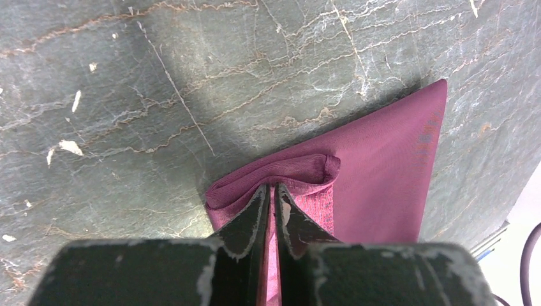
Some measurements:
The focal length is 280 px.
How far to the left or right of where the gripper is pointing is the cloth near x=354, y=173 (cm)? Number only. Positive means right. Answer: +5.6
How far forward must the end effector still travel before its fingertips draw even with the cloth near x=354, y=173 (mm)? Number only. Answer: 27
